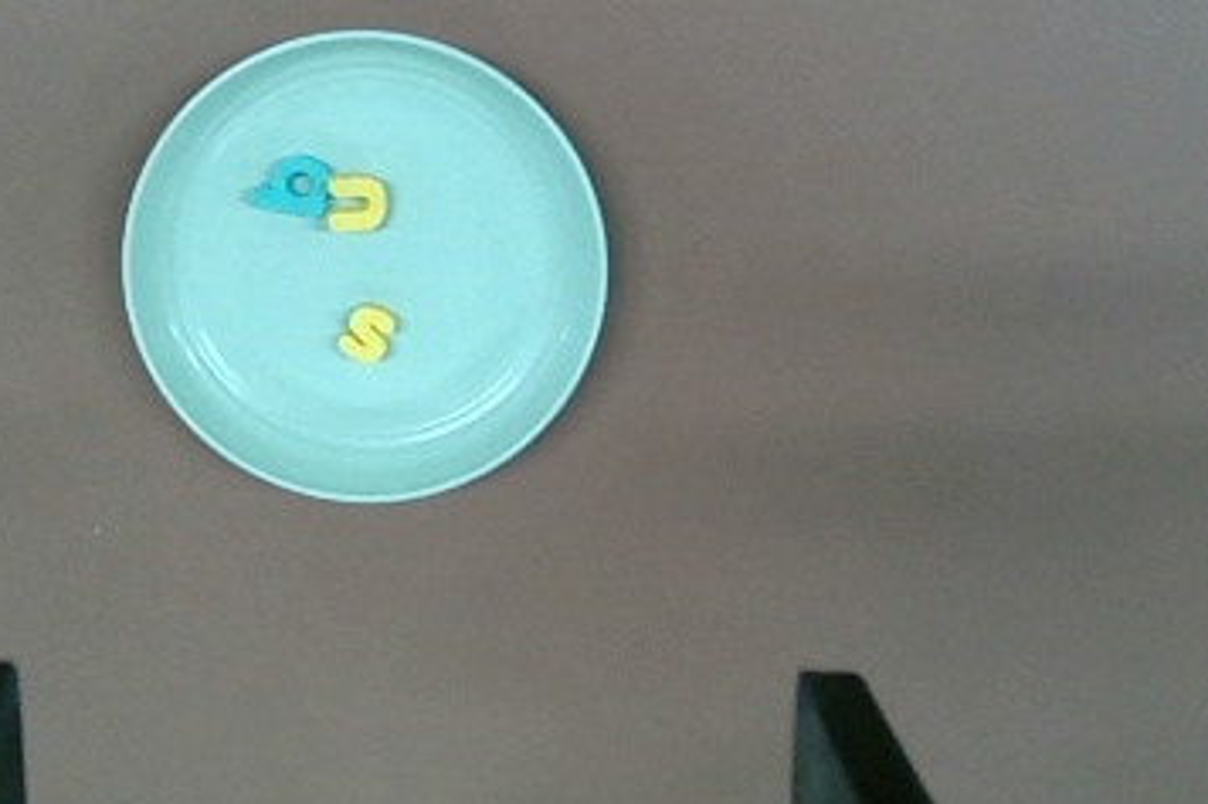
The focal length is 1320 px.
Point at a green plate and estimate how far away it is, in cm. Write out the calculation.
Location: (534, 371)
Opposite edges: (123, 268), (609, 268)
Apparent size = 609 - 123 = 486 px
Physical size ≈ 20.0 cm
Distance = focal length · physical size / apparent size = 1320 · 20.0 / 486 = 54.3 cm
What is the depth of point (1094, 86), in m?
0.55
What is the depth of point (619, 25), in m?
0.55
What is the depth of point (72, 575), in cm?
59.3
